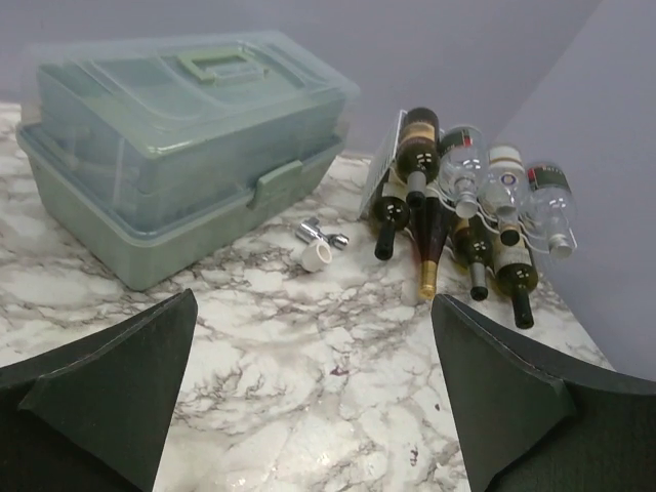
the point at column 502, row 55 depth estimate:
0.863 meters
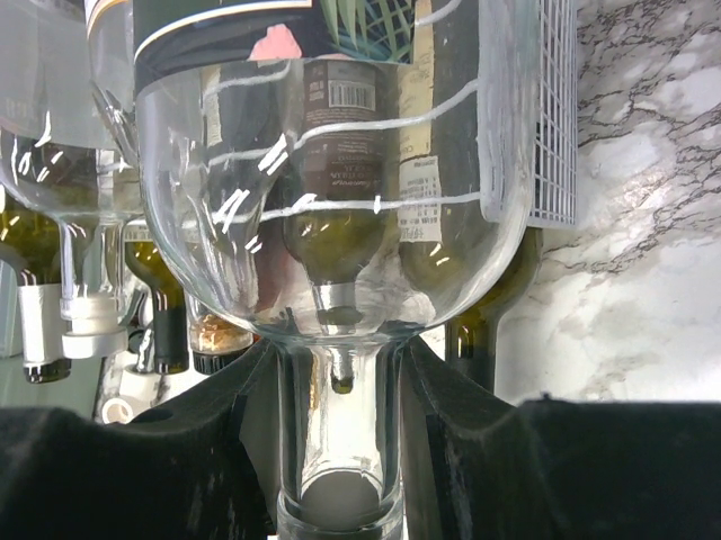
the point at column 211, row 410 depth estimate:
0.078 meters
